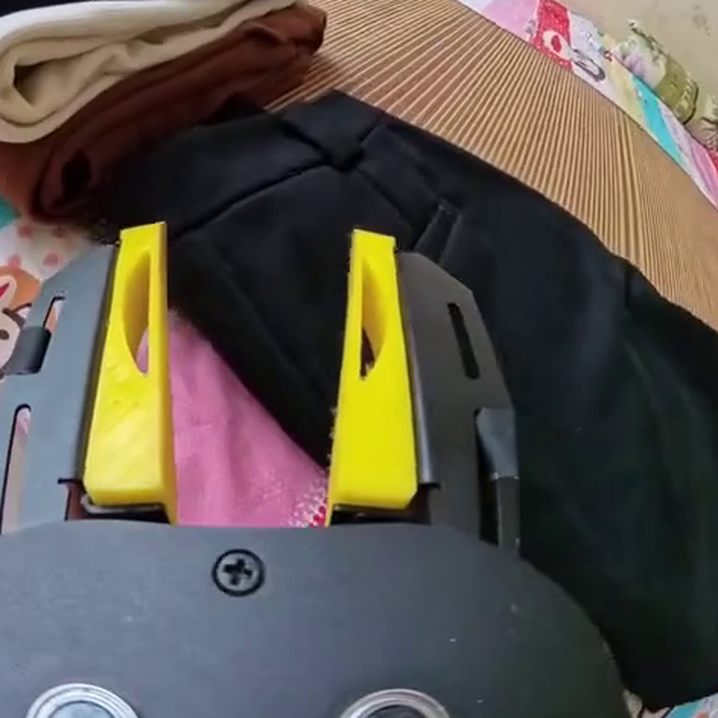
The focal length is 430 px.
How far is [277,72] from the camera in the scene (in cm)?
28.5

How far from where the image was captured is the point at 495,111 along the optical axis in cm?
44.8

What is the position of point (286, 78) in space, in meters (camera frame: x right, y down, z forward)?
(-0.053, -0.233, 0.304)

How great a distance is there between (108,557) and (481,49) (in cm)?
72.0

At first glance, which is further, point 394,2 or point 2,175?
point 394,2

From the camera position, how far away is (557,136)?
19.02 inches

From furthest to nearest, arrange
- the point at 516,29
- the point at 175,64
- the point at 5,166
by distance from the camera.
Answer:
1. the point at 516,29
2. the point at 175,64
3. the point at 5,166

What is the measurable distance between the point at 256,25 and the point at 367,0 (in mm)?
386

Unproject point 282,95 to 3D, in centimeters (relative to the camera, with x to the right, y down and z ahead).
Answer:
(-5.9, -22.2, 31.2)

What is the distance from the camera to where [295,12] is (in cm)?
27.8

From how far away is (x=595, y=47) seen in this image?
2.796ft

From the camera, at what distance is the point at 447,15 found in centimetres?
56.0

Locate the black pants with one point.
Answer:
(527,361)

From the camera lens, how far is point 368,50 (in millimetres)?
411

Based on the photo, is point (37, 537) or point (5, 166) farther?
point (5, 166)

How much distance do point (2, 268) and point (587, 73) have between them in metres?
0.991

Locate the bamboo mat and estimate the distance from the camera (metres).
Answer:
(496, 87), 0.483 metres

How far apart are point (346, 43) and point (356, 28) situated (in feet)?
0.195

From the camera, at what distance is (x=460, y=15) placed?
1.899 feet
